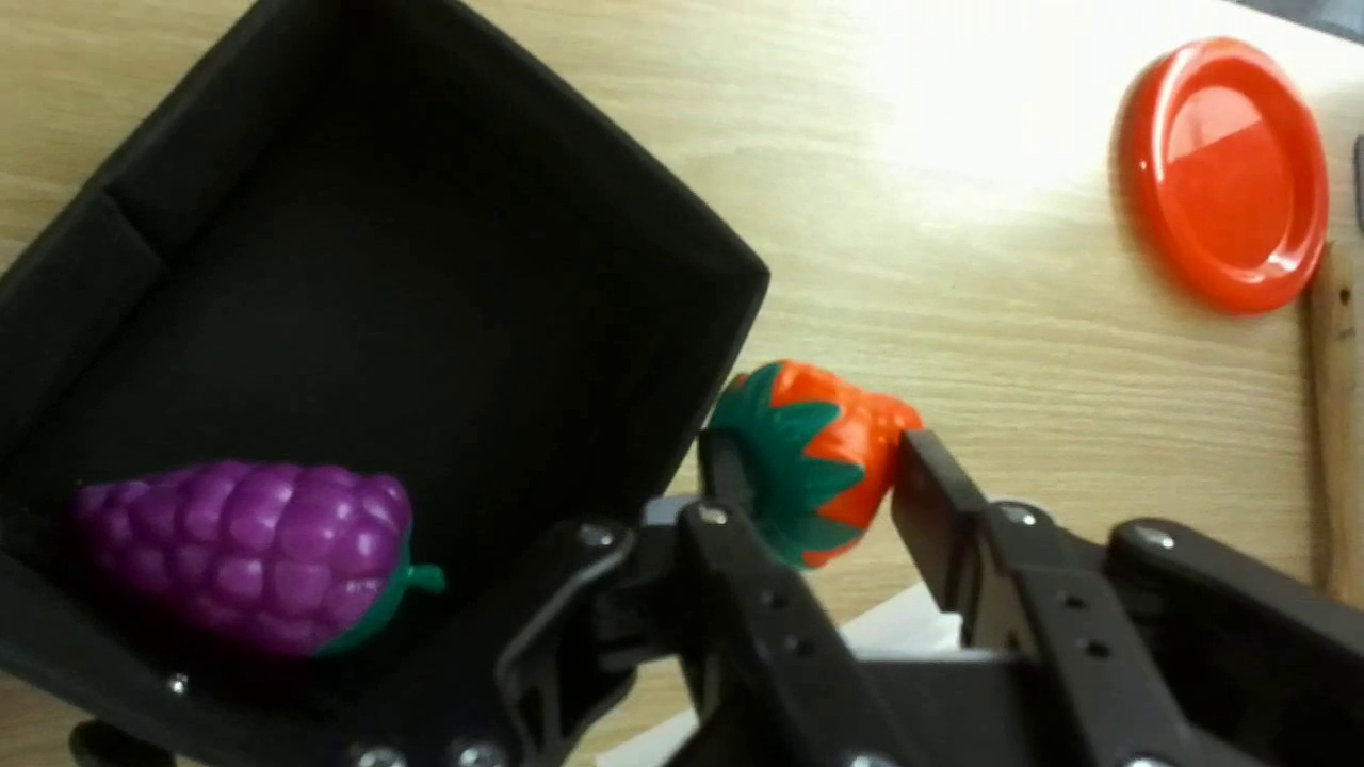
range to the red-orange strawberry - 15.6 centimetres
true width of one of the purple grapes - 4.1 centimetres
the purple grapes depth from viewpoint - 17.5 centimetres
